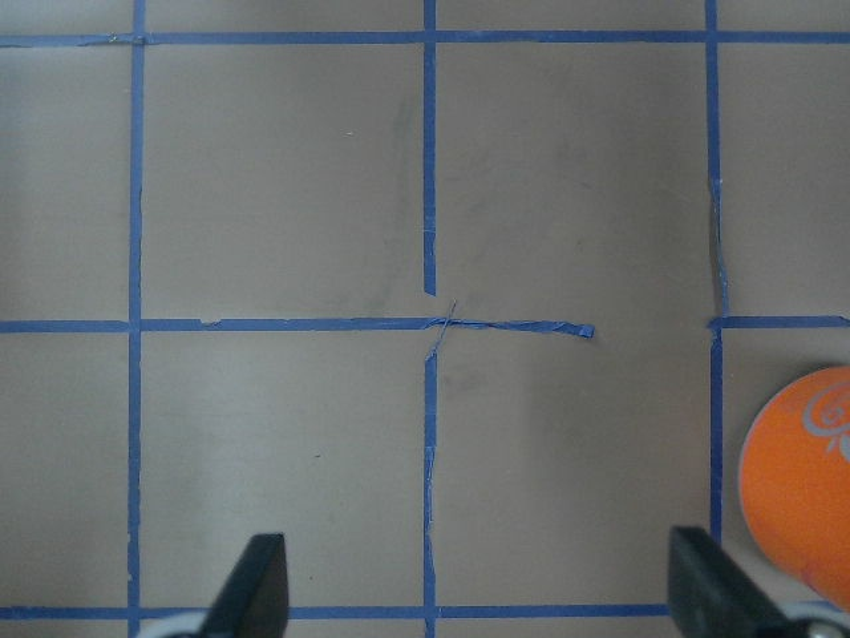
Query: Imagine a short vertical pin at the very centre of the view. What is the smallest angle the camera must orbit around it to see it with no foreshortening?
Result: 89 deg
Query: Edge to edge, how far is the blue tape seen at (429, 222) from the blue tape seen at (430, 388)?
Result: 46mm
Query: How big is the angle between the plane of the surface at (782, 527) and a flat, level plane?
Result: 89 deg
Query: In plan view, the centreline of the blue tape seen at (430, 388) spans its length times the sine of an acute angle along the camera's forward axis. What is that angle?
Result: 90 deg
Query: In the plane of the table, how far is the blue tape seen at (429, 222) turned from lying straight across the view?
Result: 90 deg
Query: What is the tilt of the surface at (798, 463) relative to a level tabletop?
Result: 89 deg
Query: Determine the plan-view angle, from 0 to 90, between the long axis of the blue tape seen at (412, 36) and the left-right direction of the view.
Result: 0 deg
